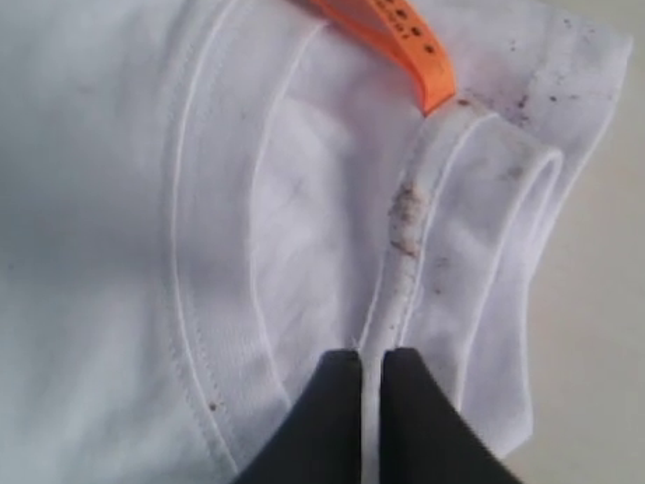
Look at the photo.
Operator: How far is the spot at pixel (190, 60) from me, looking through this camera? I need it in centimetres.
Robot: 15.1
Operator: What depth does the camera see the spot at pixel (589, 114) at? I need it in centimetres.
Robot: 16.0
Operator: Kindly provide the distance between the spot at pixel (522, 97) and the spot at pixel (214, 363). I need it in centimetres.
Robot: 9.4
Operator: What's the depth of the spot at pixel (522, 97) in this frame? I need it in centimetres.
Robot: 16.0
Operator: At what distance from the camera does the spot at pixel (377, 248) appear? I need it in centimetres.
Robot: 15.2
